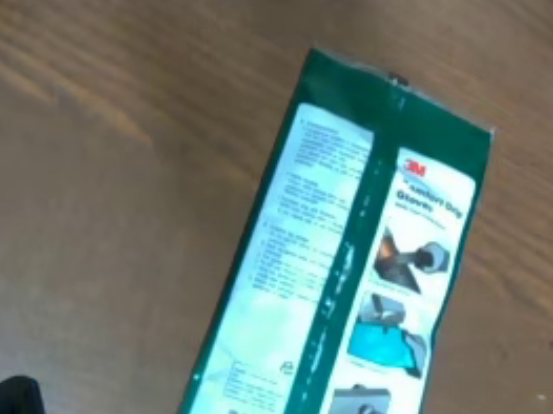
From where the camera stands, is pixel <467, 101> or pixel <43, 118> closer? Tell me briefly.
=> Pixel <43, 118> is nearer the lens.
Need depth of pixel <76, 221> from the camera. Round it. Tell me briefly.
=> That's 38 centimeters.
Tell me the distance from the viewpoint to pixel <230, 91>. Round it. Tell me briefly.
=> 42 centimeters or so.
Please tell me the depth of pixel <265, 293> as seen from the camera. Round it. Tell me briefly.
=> 39 centimeters from the camera.
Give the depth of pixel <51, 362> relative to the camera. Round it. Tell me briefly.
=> It's roughly 37 centimeters from the lens.
